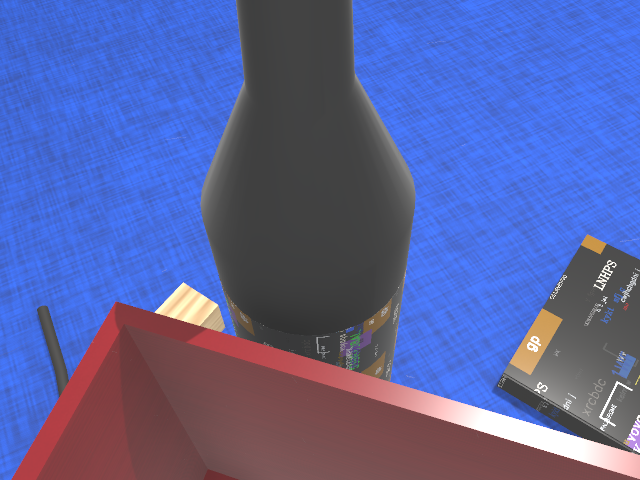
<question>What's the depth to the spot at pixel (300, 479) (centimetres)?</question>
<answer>31.0</answer>
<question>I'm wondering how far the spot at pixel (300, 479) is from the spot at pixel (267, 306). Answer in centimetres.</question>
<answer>12.4</answer>
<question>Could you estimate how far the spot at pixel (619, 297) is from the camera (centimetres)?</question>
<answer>39.4</answer>
